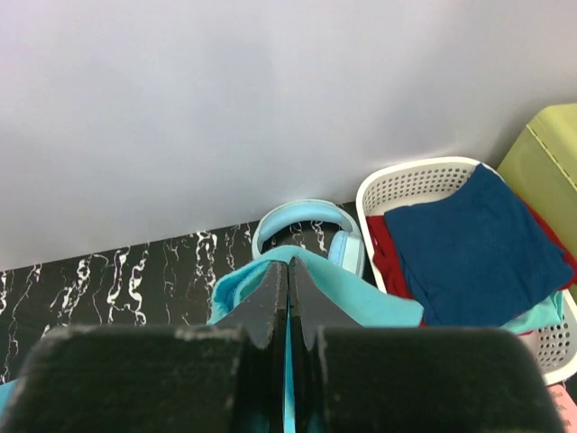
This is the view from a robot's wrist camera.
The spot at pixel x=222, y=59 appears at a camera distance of 0.380 meters.
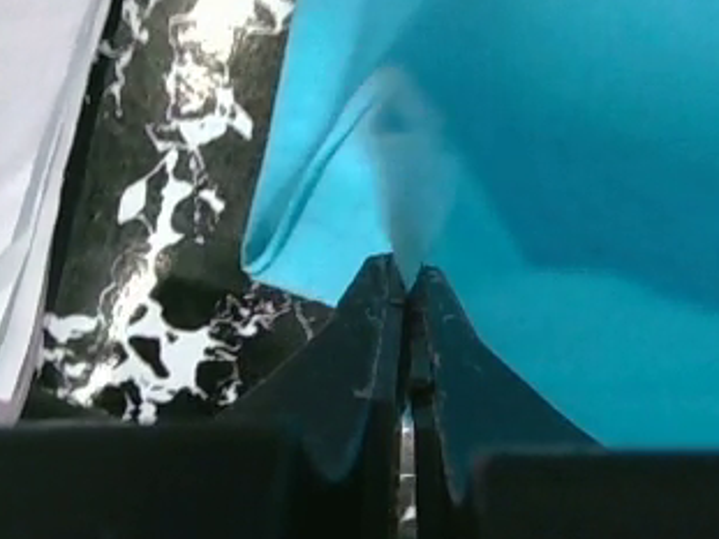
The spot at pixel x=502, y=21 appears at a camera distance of 0.206 meters.
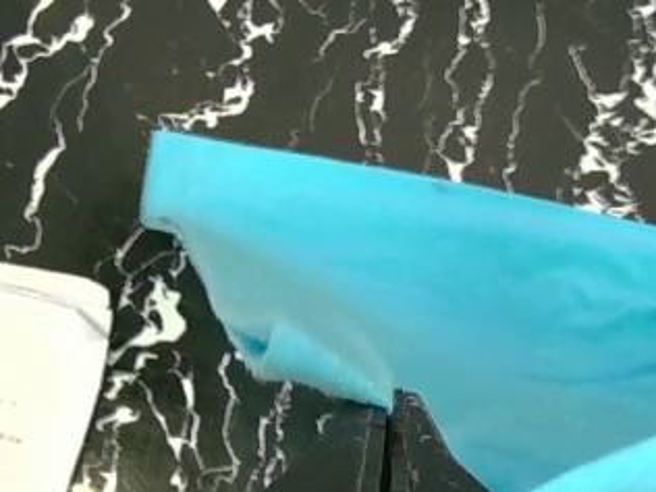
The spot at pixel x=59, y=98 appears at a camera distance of 0.519 meters.
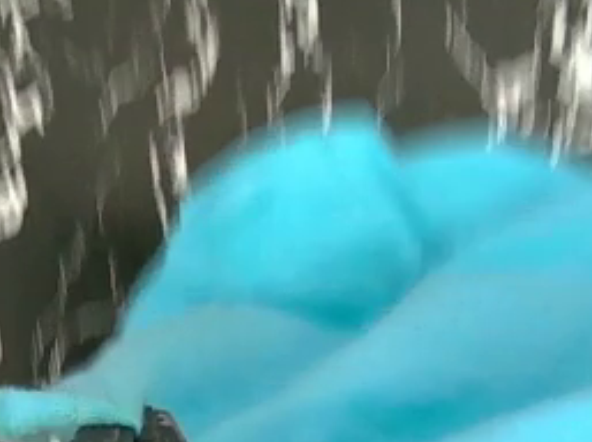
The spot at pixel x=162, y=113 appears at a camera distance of 0.465 meters.
